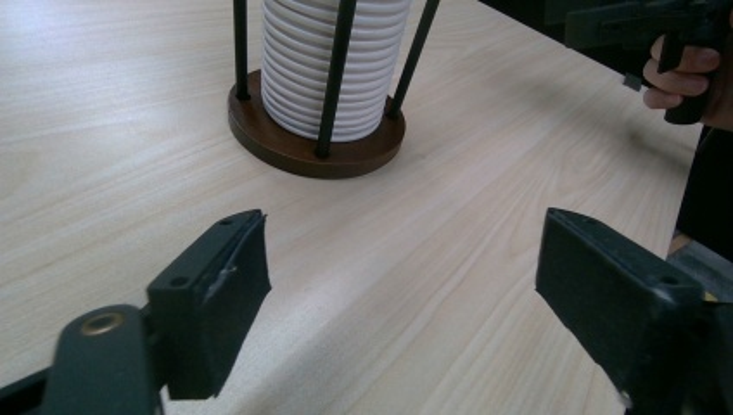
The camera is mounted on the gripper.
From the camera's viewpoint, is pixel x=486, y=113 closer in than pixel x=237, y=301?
No.
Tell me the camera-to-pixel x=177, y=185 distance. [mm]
About 176 mm from the camera.
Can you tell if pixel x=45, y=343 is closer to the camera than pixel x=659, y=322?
No.
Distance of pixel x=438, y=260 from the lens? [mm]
Looks like 185 mm.
